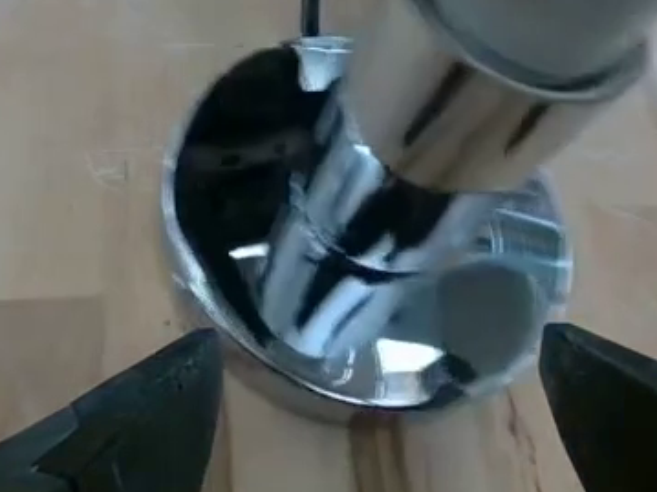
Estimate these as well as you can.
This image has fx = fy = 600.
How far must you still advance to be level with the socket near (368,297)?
The socket near (368,297) is 1.5 centimeters ahead.
